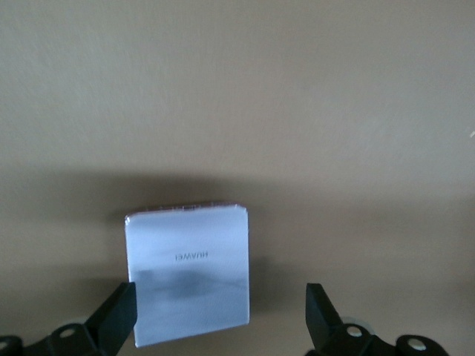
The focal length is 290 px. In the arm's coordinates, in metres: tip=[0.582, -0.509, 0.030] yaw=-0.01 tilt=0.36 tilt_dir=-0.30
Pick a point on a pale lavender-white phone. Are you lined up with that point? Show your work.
Pale lavender-white phone: at (187, 275)
Spot straight below the gripper: (218, 283)
Error right in the picture ≈ -0.018 m
Error up in the picture ≈ 0.009 m
Picture right, in the arm's axes = (cos(yaw), sin(yaw)) = (cos(-0.01), sin(-0.01)) = (1.000, -0.010)
Picture up, in the arm's axes = (-sin(yaw), cos(yaw)) = (0.010, 1.000)
Move = error right · picture right + error up · picture up = -0.018 · (1.000, -0.010) + 0.009 · (0.010, 1.000) = (-0.018, 0.009) m
New position = tip + move = (0.582, -0.509) + (-0.018, 0.009) = (0.564, -0.500) m
Length of the move = √((-0.018)² + 0.009²) = 0.02012 m
Lined up (within 0.02 m)? 0.02012 ≥ 0.02, so no
